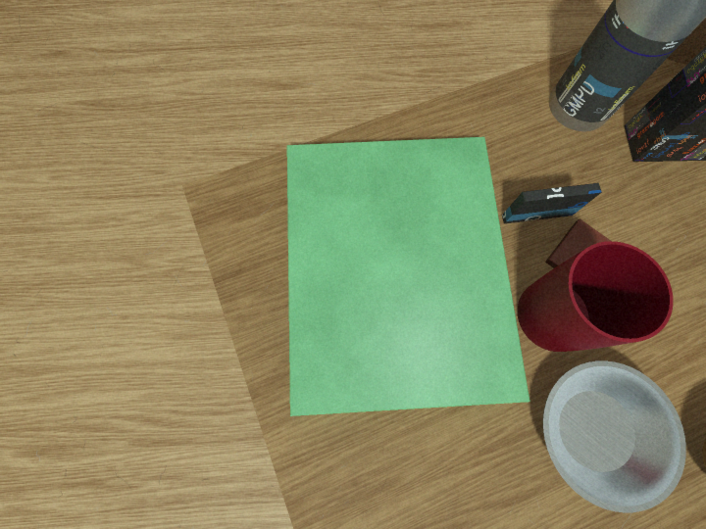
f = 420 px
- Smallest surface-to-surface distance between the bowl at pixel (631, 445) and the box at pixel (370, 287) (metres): 0.011 metres
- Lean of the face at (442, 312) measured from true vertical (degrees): 90°
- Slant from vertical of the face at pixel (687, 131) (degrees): 0°
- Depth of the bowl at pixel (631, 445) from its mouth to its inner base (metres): 0.022 metres
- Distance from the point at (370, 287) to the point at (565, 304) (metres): 0.143 metres
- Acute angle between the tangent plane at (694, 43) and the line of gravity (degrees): 0°
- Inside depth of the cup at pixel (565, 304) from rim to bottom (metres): 0.091 metres
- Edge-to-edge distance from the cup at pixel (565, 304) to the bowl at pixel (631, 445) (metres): 0.010 metres
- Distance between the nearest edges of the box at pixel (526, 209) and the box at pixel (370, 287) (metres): 0.011 metres
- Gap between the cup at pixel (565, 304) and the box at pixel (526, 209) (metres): 0.055 metres
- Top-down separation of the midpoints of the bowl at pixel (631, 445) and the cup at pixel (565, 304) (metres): 0.095 metres
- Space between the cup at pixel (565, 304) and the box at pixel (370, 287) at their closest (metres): 0.009 metres
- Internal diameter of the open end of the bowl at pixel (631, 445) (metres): 0.096 metres
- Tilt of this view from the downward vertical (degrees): 17°
